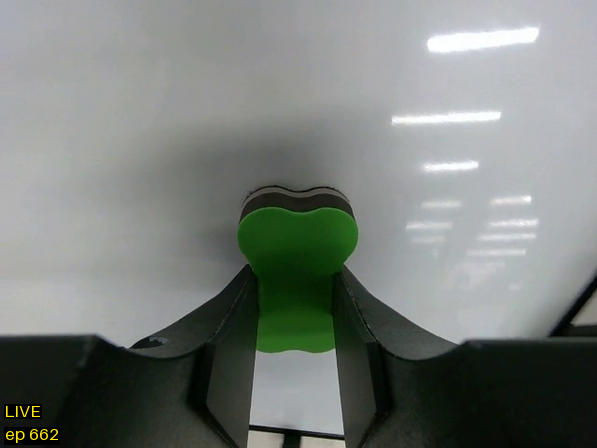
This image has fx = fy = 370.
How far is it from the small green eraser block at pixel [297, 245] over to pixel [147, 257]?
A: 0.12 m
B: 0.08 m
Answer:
B
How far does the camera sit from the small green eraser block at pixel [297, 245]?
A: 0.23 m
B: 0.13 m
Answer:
B
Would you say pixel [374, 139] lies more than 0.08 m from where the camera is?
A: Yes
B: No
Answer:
A
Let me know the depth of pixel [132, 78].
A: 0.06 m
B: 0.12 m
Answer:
B
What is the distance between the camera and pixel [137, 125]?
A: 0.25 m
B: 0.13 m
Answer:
B
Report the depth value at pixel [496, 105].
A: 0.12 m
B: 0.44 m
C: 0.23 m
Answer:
A
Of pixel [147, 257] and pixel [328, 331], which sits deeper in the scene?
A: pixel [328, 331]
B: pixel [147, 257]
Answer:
B
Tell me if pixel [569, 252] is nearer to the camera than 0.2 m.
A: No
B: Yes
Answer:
B
